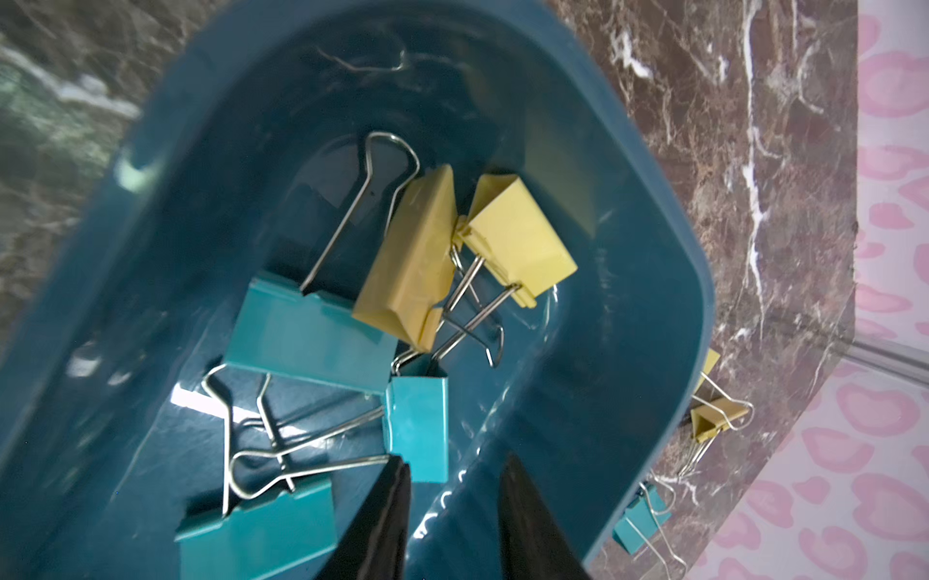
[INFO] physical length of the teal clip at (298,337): 4.8 cm
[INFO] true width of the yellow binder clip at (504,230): 2.5 cm
